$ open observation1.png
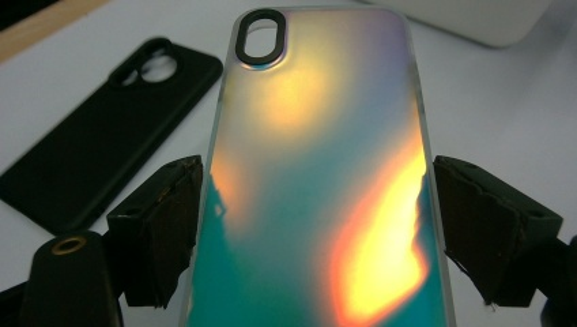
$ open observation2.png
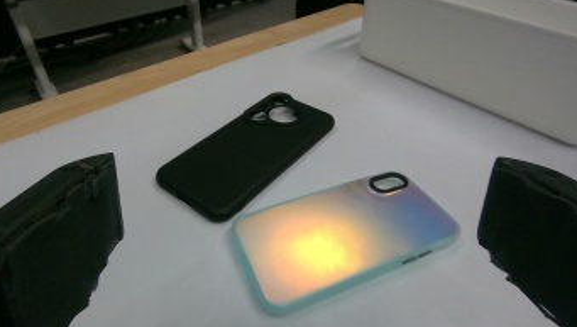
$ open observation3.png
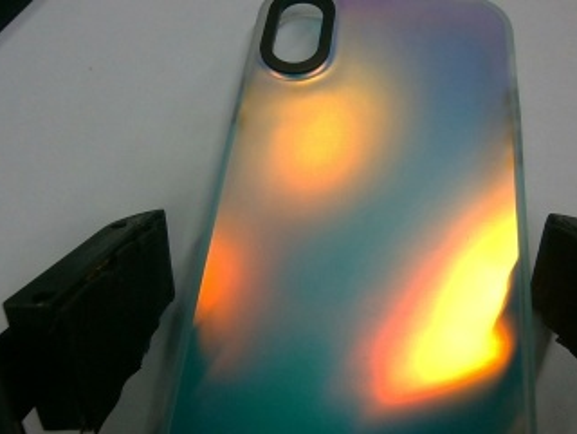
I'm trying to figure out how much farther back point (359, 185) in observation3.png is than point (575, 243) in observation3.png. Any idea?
0.034 m
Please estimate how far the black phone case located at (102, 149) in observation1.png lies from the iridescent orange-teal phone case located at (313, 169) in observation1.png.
0.172 m
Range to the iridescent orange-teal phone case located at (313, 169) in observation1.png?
0.084 m
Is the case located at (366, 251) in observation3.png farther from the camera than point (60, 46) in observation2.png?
no
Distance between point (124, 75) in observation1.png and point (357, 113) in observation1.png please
0.214 m
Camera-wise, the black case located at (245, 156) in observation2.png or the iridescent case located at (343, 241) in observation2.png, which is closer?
the iridescent case
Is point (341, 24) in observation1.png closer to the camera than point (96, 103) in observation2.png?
yes
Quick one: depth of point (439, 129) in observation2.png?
0.365 m
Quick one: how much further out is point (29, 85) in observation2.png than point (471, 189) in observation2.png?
1.287 m
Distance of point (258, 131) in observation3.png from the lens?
0.113 m
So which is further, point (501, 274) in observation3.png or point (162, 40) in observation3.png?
point (162, 40) in observation3.png
